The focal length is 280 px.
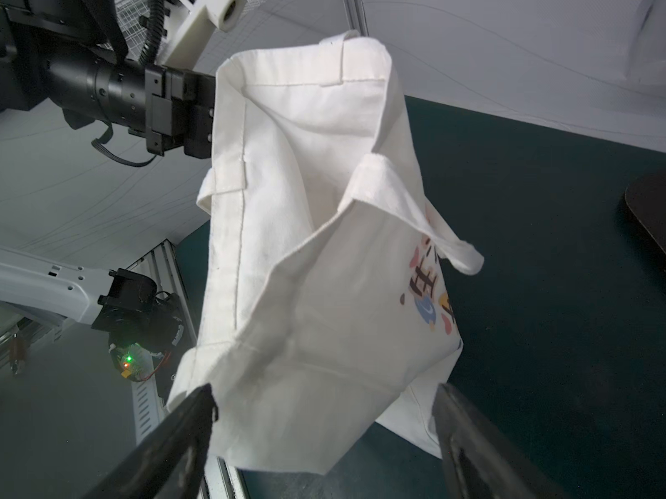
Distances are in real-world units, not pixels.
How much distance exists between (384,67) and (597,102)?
52.0cm

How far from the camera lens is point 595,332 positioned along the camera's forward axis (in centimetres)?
33.9

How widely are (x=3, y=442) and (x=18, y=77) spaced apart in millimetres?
636

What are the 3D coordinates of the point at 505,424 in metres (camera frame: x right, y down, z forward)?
(0.181, 0.173, 0.310)

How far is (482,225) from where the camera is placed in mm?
470

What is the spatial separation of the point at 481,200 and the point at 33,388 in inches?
36.69

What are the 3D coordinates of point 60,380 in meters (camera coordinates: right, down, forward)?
(-0.546, 0.245, 0.528)

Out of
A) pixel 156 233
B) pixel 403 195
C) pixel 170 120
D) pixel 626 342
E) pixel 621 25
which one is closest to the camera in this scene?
pixel 403 195

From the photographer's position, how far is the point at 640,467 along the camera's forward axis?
0.881ft

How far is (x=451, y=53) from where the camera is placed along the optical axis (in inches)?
24.38

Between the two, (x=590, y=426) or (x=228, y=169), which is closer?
(x=228, y=169)

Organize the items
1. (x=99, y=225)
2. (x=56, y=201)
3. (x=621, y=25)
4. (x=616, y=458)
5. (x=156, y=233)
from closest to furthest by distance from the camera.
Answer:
1. (x=616, y=458)
2. (x=621, y=25)
3. (x=56, y=201)
4. (x=99, y=225)
5. (x=156, y=233)

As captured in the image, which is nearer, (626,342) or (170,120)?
(170,120)

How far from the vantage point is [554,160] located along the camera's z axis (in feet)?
1.672

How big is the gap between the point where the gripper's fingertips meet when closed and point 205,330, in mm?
94

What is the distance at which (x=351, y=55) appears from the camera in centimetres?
19.4

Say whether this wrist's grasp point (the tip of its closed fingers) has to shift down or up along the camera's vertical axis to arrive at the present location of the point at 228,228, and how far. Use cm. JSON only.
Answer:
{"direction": "up", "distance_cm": 6.3}

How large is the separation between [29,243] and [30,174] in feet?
0.471

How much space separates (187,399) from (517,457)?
0.289 feet

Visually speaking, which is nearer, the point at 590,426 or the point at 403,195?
the point at 403,195

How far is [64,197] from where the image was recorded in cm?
55.0

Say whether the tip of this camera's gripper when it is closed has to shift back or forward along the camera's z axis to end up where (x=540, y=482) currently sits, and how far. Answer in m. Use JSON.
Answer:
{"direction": "back", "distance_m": 0.037}

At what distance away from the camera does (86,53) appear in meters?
0.221

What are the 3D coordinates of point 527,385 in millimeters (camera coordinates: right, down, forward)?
(214, 141, 326)

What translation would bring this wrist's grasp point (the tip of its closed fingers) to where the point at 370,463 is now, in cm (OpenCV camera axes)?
(4.7, 17.4, 22.4)

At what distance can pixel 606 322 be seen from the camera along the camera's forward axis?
343 millimetres

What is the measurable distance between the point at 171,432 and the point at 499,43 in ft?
2.337
